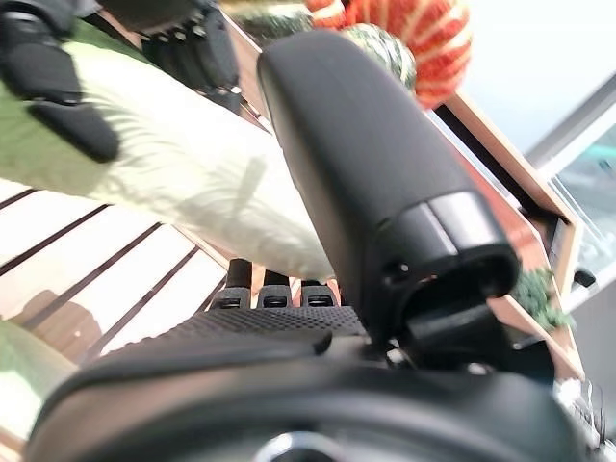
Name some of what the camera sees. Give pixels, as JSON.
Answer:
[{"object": "stalk", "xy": [174, 164]}]

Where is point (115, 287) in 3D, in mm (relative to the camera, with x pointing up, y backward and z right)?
(-87, -417, -268)

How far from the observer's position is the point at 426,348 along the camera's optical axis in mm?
59

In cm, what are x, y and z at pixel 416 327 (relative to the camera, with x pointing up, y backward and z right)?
(-2.1, -6.0, 2.3)

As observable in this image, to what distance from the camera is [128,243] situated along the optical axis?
46.1 centimetres

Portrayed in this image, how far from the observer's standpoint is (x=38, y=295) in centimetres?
36.1

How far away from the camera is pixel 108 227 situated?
455 mm

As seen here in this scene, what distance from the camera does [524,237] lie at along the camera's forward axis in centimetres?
69.4

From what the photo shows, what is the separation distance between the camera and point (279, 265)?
13.1 cm

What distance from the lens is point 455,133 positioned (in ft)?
2.430
